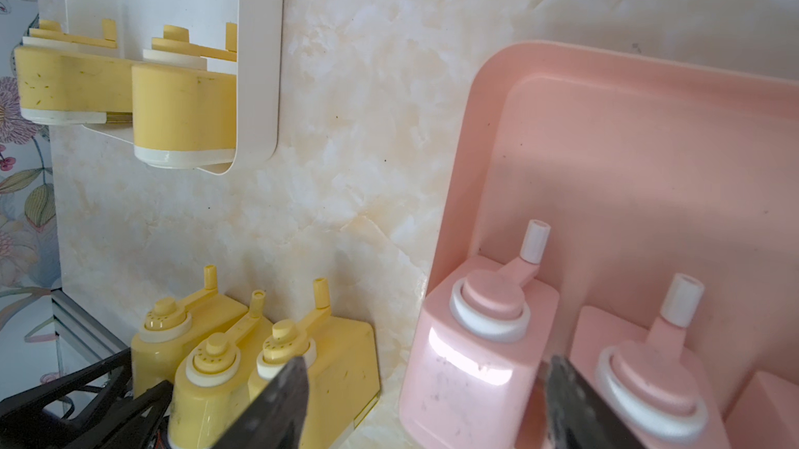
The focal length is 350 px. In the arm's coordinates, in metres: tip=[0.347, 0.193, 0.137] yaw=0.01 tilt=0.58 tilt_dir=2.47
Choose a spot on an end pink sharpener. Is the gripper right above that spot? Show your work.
End pink sharpener: pixel (487, 313)
Spot straight below the gripper: (489, 300)
Error right in the picture ≈ 0.000 m
Error up in the picture ≈ -0.004 m
Picture right, in the arm's axes = (cos(yaw), sin(yaw)) = (cos(0.01), sin(0.01)) = (1.000, 0.010)
Picture up, in the arm's axes = (-sin(yaw), cos(yaw)) = (-0.010, 1.000)
Move = error right · picture right + error up · picture up = 0.000 · (1.000, 0.010) + (-0.004) · (-0.010, 1.000) = (0.000, -0.004) m
Goal = tip + move = (0.347, 0.193) + (0.000, -0.004) = (0.347, 0.189) m
Distance to move = √(0.000² + (-0.004)²) = 0.004 m
Lined up (within 0.02 m)? 0.004 < 0.02, so yes
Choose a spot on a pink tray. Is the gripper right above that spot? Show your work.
Pink tray: pixel (754, 184)
Spot straight below the gripper: (489, 300)
Error right in the picture ≈ 0.099 m
Error up in the picture ≈ 0.045 m
Picture right, in the arm's axes = (cos(yaw), sin(yaw)) = (cos(0.01), sin(0.01)) = (1.000, 0.010)
Picture up, in the arm's axes = (-sin(yaw), cos(yaw)) = (-0.010, 1.000)
Move = error right · picture right + error up · picture up = 0.099 · (1.000, 0.010) + 0.045 · (-0.010, 1.000) = (0.099, 0.046) m
Goal = tip + move = (0.347, 0.193) + (0.099, 0.046) = (0.446, 0.239) m
Distance to move = √(0.099² + 0.046²) = 0.109 m
Lined up (within 0.02 m)? 0.109 ≥ 0.02, so no
